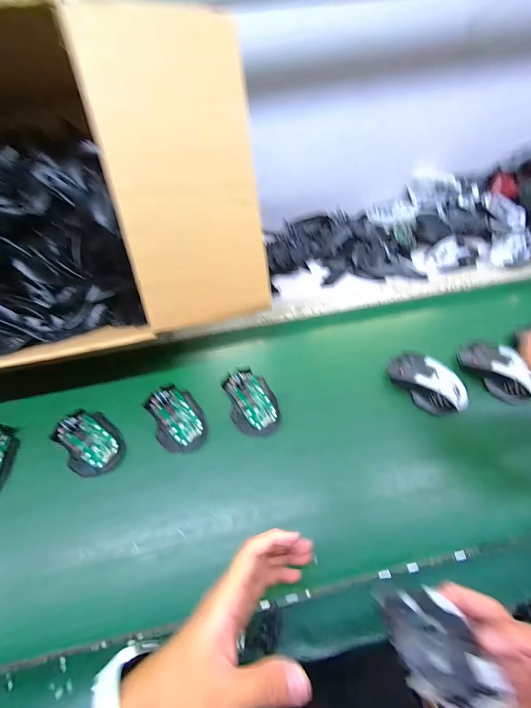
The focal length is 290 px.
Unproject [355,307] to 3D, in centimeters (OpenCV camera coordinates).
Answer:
(17.7, -9.1, 57.4)

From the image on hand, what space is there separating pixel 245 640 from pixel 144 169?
0.528 meters

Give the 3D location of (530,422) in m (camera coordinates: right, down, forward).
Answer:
(0.393, 0.102, 0.432)

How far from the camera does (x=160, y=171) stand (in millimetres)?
352

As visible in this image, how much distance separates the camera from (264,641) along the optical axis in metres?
0.301

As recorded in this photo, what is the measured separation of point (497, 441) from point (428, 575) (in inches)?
9.02

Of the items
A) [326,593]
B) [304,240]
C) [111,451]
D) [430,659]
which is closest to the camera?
[430,659]

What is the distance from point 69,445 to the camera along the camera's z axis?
1.408 feet

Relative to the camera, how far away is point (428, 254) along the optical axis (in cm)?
64.1

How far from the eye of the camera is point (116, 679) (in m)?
0.228

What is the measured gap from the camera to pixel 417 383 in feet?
1.437

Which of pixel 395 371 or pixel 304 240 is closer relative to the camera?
pixel 395 371

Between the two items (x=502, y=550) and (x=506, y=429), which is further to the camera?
(x=506, y=429)

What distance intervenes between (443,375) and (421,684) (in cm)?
35.8

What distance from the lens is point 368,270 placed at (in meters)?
0.617

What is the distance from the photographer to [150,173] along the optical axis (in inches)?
13.68

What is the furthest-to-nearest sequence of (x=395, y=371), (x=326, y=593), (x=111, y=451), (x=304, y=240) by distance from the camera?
(x=304, y=240) → (x=395, y=371) → (x=111, y=451) → (x=326, y=593)

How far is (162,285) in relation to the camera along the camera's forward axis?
0.396 meters

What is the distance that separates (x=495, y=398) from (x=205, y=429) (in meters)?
0.451

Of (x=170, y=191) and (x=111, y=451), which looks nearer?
(x=170, y=191)

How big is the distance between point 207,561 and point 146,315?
314 millimetres

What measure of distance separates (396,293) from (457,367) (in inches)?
7.33

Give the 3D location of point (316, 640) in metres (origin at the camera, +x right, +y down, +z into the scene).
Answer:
(0.055, 0.306, 0.311)
